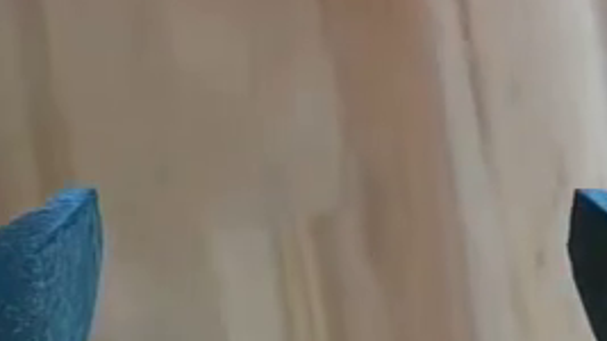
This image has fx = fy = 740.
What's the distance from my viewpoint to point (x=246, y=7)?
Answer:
Approximately 21.0 centimeters.
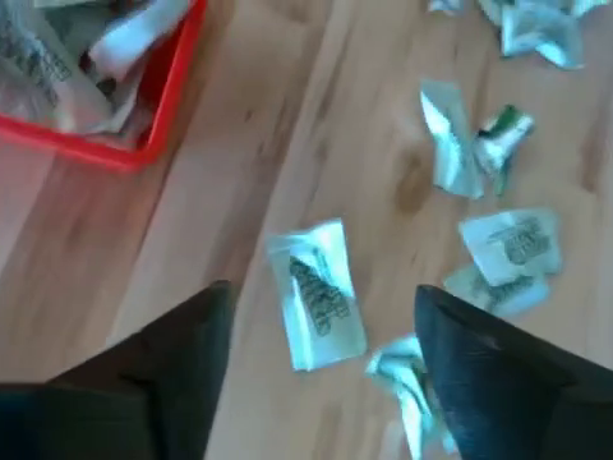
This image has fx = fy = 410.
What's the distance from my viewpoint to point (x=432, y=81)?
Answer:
Approximately 22.5 centimeters.
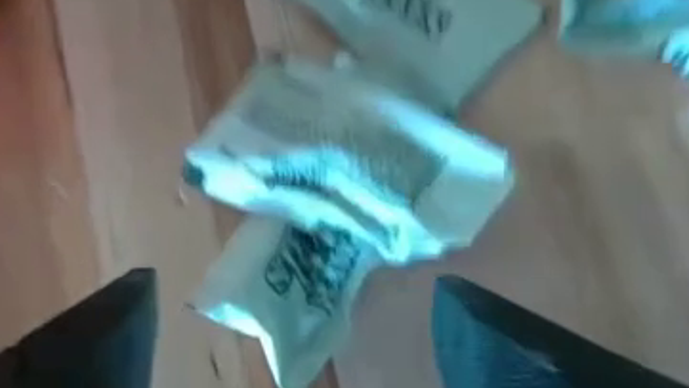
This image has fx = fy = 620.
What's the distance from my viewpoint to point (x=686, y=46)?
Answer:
Approximately 13.3 centimeters.
